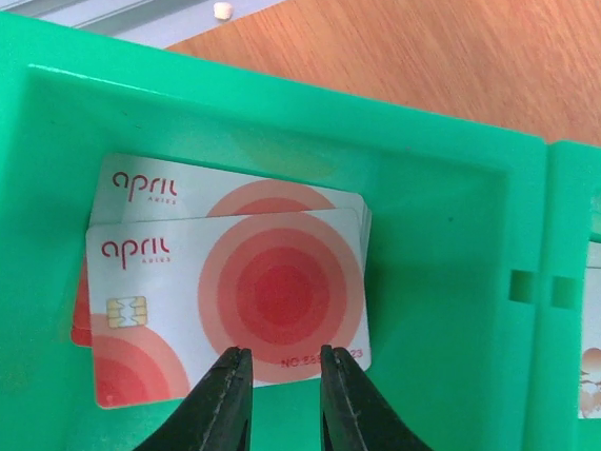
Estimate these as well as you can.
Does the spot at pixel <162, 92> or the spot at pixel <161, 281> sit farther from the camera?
The spot at pixel <161, 281>, it's more distant.
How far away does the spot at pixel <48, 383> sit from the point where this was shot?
Looks like 10.9 centimeters.
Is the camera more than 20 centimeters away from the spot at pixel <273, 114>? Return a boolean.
false
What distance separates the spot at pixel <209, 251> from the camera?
Depth: 12.8 centimeters.
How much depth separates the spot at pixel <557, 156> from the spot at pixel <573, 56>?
10.4 centimeters behind.
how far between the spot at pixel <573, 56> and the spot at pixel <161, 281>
Best guess: 21.1 centimeters.
